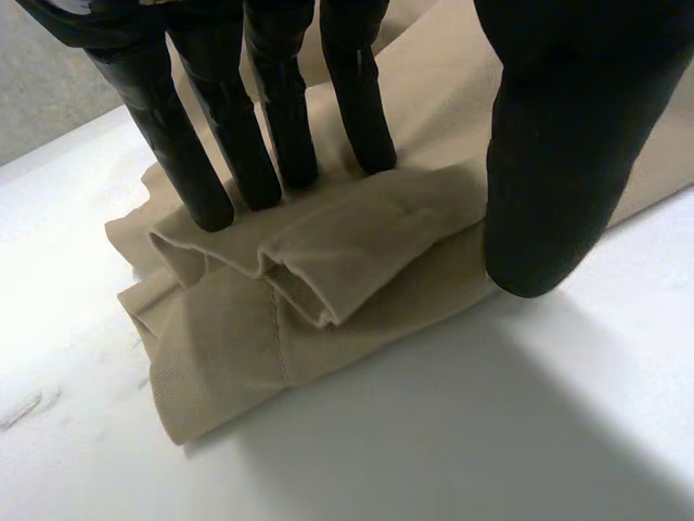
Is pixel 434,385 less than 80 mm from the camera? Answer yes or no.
No.
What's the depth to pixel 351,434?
About 115 mm from the camera.
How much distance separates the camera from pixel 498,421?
It's roughly 108 mm from the lens.
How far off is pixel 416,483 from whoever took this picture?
The depth is 103 mm.
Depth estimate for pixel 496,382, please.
Maybe 115 mm.
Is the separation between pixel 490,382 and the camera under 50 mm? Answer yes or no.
No.
